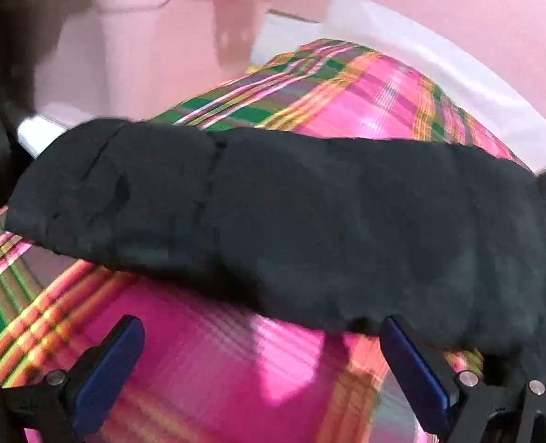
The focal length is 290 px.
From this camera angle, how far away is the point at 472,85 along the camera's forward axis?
539mm

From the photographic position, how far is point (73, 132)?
14.0cm

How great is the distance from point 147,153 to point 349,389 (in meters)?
0.166

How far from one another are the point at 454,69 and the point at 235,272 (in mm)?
759

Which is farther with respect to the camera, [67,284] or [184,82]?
[184,82]

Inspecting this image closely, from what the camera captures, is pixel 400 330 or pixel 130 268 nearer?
pixel 400 330

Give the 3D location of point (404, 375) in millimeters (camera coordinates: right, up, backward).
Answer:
(47, -54, -83)

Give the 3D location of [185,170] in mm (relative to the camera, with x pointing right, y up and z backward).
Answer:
(-46, 27, -144)

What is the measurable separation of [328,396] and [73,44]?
1.339 feet

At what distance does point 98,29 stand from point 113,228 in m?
0.243

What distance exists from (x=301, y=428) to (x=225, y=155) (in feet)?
0.478

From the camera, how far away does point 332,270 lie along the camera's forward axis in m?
0.134

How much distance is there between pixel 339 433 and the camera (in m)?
0.103

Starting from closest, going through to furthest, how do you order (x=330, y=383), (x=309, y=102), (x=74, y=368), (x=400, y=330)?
(x=74, y=368) < (x=400, y=330) < (x=330, y=383) < (x=309, y=102)

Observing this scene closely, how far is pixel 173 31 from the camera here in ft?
0.838

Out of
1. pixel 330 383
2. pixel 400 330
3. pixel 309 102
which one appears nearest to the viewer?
pixel 400 330

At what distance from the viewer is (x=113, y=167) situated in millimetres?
135

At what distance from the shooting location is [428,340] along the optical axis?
12.5 centimetres

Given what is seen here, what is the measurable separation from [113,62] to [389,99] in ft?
1.246

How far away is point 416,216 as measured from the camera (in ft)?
0.500

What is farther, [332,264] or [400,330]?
[332,264]

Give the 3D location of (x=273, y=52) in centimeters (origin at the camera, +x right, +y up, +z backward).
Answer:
(0.7, 51.8, -76.4)

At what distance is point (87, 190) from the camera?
0.406 feet
